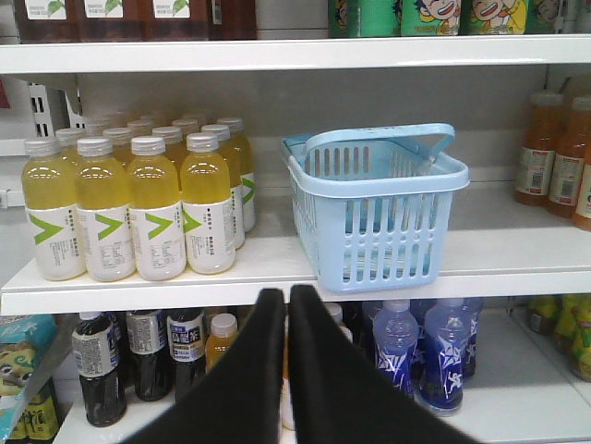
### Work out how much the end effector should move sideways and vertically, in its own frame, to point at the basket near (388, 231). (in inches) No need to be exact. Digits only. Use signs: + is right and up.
[+5, -6]

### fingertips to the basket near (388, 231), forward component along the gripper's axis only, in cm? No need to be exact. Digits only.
38

